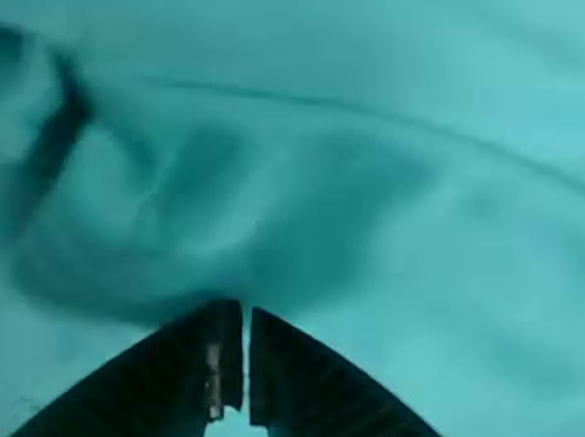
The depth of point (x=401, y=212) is 0.132m.
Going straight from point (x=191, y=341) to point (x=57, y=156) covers 0.038m.
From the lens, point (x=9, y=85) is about 0.116m away.
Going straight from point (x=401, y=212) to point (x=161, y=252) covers 0.043m.
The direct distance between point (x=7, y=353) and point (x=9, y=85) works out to 0.048m.
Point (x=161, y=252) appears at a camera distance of 0.128m.
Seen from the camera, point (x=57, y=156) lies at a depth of 0.123m.
